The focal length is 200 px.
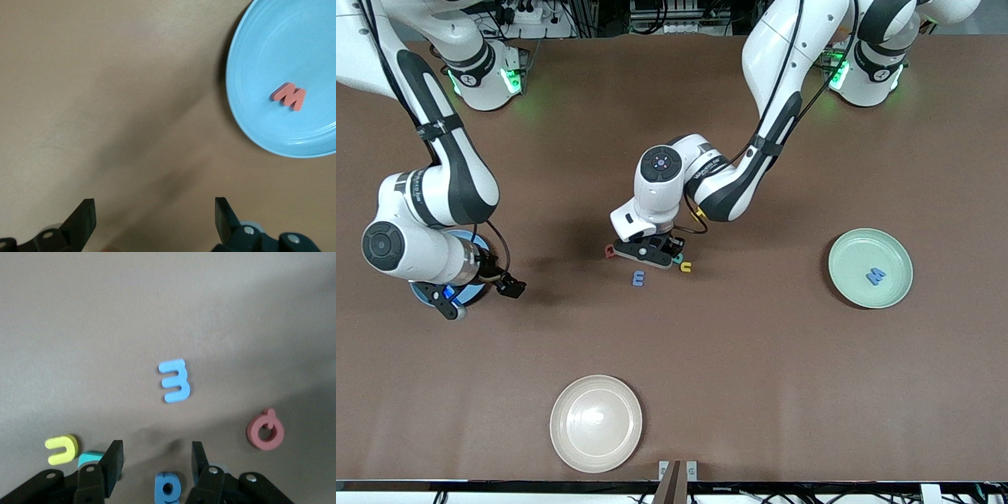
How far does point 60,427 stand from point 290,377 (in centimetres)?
22.4

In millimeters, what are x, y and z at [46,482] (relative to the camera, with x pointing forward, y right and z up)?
(100, -62, -51)

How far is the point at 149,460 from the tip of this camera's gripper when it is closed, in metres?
0.029

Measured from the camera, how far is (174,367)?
0.599ft

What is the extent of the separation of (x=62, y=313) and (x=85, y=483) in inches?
5.87

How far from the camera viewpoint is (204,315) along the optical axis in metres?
0.192

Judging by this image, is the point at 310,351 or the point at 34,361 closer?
the point at 34,361

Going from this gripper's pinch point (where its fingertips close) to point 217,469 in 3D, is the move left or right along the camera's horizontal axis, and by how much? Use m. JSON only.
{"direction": "right", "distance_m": 0.037}

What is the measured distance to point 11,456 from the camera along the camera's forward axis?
0.588 ft

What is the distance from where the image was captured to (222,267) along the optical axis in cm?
19.3

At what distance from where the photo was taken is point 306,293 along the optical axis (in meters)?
0.200

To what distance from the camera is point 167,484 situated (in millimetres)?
188

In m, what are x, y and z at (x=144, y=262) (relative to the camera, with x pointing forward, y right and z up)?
(0.188, -0.024, 0.109)

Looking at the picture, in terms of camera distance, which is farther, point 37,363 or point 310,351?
point 310,351

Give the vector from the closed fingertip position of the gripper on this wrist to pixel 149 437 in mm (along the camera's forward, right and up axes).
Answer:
(24, -8, 10)

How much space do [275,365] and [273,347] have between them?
1.8 centimetres

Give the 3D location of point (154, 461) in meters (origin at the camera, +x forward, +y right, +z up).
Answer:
(0.189, -0.014, -0.075)

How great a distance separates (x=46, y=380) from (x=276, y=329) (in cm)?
22.2

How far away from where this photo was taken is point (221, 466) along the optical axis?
194 millimetres

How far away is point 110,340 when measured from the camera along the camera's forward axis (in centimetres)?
18.6

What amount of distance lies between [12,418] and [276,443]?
0.242m

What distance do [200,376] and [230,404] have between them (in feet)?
0.129

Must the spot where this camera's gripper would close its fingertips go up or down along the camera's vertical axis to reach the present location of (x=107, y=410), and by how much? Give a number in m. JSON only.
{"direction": "up", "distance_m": 0.034}

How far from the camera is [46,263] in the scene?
18.1 cm
